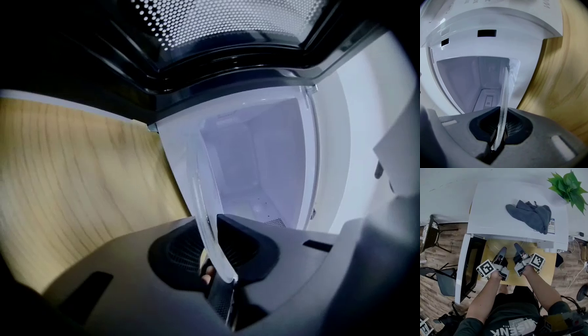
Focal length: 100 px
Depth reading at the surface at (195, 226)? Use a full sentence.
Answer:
The surface at (195, 226) is at a depth of 0.084m.
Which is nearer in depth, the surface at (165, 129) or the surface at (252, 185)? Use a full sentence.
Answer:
Of the surface at (165, 129) and the surface at (252, 185), the one in front from the camera's view is the surface at (165, 129).
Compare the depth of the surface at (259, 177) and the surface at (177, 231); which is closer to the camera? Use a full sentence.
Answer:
Looking at the surface at (259, 177) and the surface at (177, 231), the camera sits closer to the surface at (177, 231).
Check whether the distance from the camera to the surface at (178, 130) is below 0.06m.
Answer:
No.
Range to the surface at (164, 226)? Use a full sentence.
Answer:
The distance from the camera to the surface at (164, 226) is 0.073m.
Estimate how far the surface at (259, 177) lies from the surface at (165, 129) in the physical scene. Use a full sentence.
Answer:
Taking depth into account, the surface at (165, 129) and the surface at (259, 177) are 0.417m apart.
